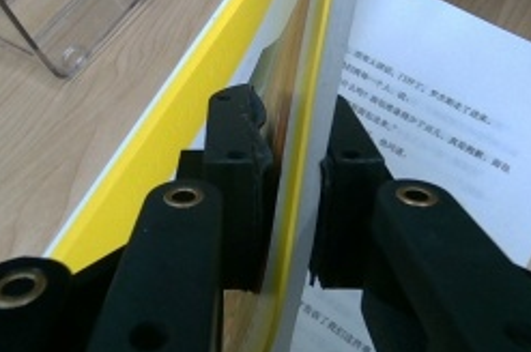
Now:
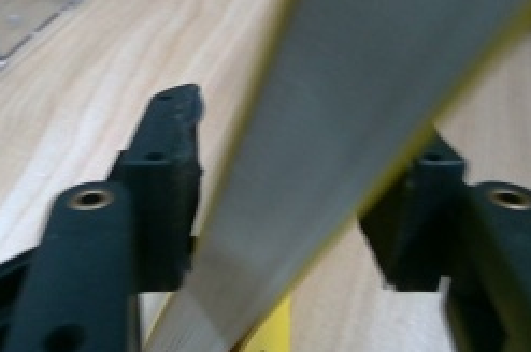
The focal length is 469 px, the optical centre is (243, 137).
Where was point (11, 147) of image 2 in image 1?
[155, 66]
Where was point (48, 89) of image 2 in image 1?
[187, 13]
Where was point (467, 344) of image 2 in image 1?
on the gripper
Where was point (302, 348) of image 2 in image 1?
hidden
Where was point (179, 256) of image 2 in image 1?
on the gripper
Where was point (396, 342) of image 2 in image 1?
hidden
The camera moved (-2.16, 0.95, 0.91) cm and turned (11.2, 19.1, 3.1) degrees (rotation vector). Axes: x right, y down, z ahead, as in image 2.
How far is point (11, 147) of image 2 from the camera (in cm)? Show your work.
Same point in image 1: (155, 66)
Lens distortion: small
Without the rotation = (155, 66) rotated by (-11.2, -19.1, -3.1) degrees = (-25, 166)
Parallax in x = -25 - 11 = -36 px
Pixels from centre = -25 - 243 = -268 px
Depth = (focal length · move right - pixels from centre · move ahead) / parallax = (469 · (-2.16) - (-268) · 0.91) / (-36) = (-1013.04 - (-243.88)) / (-36) = -769.16 / (-36) = 21.4 cm
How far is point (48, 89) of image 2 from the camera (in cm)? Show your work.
Same point in image 1: (187, 13)
Lens distortion: small
Without the rotation = (187, 13) rotated by (-11.2, -19.1, -3.1) degrees = (15, 108)
Parallax in x = 15 - 48 = -33 px
Pixels from centre = 15 - 243 = -228 px
Depth = (focal length · move right - pixels from centre · move ahead) / parallax = (469 · (-2.16) - (-228) · 0.91) / (-33) = (-1013.04 - (-207.48)) / (-33) = -805.56 / (-33) = 24.4 cm
